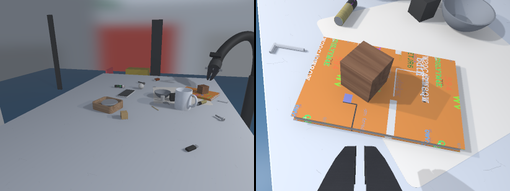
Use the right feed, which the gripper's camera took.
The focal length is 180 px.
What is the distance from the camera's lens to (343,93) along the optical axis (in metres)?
0.233

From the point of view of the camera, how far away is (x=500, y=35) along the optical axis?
38.4 centimetres

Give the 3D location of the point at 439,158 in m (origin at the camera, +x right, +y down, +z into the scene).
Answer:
(0.068, 0.079, 0.221)

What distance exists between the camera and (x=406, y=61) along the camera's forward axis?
0.938 feet

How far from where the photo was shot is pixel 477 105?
27.8 centimetres

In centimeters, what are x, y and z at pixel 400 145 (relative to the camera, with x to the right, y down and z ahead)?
(2.1, 6.3, 22.1)

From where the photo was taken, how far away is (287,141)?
0.196 m

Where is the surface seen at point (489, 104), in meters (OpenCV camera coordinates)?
(0.154, 0.015, 0.283)

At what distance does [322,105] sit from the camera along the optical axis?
217 millimetres

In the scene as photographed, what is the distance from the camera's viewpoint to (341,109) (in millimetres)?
219

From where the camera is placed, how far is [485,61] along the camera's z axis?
33.5cm

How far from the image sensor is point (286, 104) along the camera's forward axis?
0.221 m
